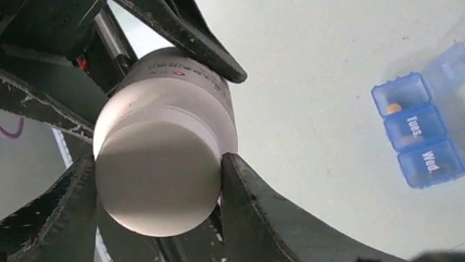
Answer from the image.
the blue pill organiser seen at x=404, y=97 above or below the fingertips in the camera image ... Above.
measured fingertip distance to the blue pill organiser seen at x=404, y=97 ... 0.285 m.
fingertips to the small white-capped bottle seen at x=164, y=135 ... 0.020 m.
